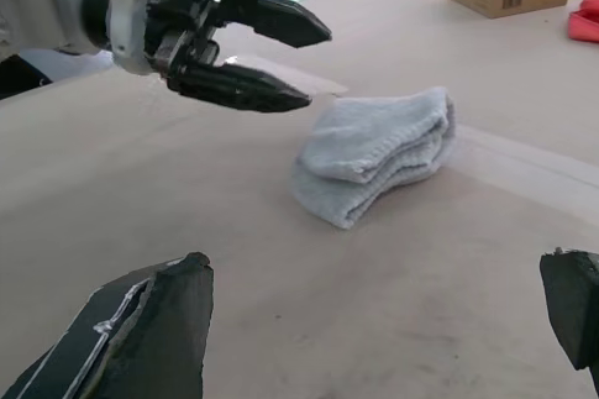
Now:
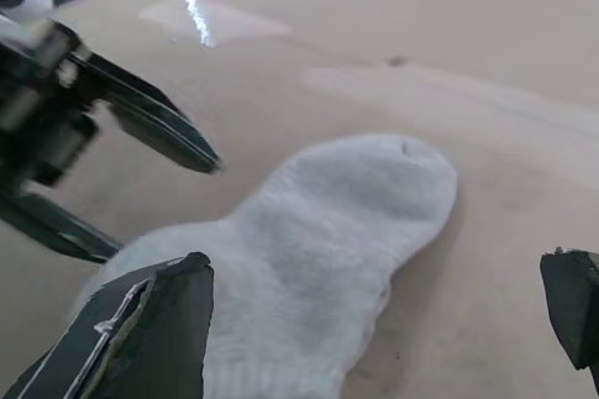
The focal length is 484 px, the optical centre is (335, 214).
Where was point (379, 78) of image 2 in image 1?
hidden
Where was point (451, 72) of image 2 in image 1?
[491, 132]
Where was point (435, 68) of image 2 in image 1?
[477, 128]
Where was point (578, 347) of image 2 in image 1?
on the gripper
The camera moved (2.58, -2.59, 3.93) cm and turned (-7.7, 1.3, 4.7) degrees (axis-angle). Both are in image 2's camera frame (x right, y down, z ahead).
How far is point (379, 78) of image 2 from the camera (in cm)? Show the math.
Same point in image 1: hidden, so can't triangulate
Depth by eye ≈ 31.9 cm
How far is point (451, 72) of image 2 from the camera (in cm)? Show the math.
Same point in image 1: (491, 132)
Lens distortion: small
Corrected for the turn = (491, 132) rotated by (7.7, -1.3, -4.7) degrees = (474, 51)
Disparity in x = 474 - 451 = 23 px
Pixels from centre = 474 - 335 = 139 px
Depth = (focal length · move right - pixels from centre · move ahead) / disparity = (484 · 2.58 - 139 · 3.93) / 23 = (1248.72 - 546.27) / 23 = 702.45 / 23 = 30.5 cm
